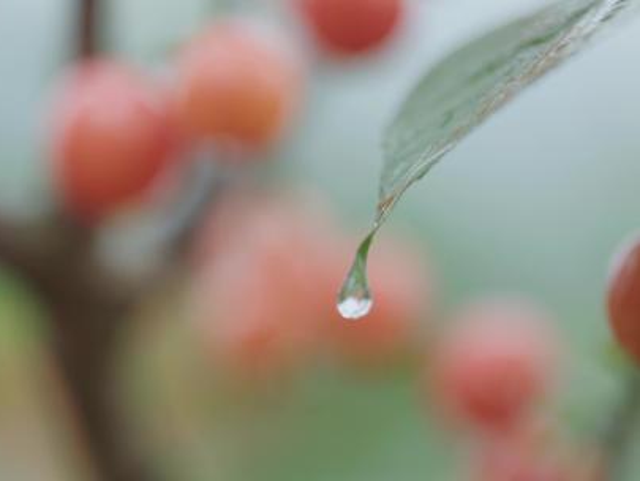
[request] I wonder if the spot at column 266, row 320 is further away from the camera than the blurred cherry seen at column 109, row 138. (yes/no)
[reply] Yes
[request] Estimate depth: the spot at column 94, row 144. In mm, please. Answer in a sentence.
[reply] The camera sees the spot at column 94, row 144 at a depth of 197 mm.
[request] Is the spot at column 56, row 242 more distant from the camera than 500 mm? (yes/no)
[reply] No
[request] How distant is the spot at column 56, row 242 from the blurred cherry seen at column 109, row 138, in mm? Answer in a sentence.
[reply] Taking depth into account, the blurred cherry seen at column 109, row 138 and the spot at column 56, row 242 are 10 mm apart.
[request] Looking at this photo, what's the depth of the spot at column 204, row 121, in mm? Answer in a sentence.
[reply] The camera is separated from the spot at column 204, row 121 by 196 mm.
